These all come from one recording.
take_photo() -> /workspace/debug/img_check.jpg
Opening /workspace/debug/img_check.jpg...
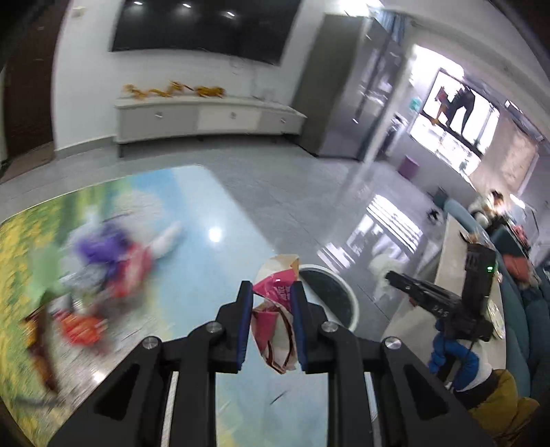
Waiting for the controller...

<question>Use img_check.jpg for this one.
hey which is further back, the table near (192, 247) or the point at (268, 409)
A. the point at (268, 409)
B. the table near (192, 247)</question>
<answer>B</answer>
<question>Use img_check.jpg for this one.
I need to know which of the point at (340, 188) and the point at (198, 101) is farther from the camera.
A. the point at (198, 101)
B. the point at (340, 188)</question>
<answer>B</answer>
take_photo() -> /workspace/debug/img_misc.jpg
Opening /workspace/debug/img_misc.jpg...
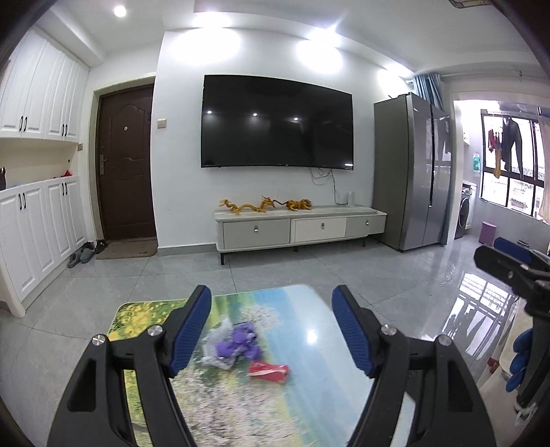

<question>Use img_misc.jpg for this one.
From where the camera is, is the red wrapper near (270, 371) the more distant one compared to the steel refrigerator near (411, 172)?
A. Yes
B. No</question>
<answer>B</answer>
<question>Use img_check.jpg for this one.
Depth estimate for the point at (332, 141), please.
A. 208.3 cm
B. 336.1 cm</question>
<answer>A</answer>
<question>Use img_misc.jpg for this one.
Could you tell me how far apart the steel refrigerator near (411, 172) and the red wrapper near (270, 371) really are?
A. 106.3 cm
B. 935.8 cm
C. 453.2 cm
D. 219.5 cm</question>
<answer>D</answer>
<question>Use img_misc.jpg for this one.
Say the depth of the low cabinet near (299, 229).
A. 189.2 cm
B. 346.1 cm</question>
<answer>A</answer>
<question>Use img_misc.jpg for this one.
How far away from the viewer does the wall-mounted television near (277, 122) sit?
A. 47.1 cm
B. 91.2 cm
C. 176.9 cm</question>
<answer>C</answer>
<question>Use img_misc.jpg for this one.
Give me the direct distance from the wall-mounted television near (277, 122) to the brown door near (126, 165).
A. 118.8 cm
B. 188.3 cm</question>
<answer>B</answer>
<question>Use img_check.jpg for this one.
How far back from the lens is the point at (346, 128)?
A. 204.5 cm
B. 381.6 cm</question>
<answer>A</answer>
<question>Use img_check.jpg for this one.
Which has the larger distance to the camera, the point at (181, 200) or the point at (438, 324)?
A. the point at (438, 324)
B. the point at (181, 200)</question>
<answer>B</answer>
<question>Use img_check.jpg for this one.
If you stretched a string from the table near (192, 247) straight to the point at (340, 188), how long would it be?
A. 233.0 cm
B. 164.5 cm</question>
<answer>B</answer>
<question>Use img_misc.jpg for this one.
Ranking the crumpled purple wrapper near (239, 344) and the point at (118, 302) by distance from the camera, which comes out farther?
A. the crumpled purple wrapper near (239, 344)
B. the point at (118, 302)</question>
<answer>B</answer>
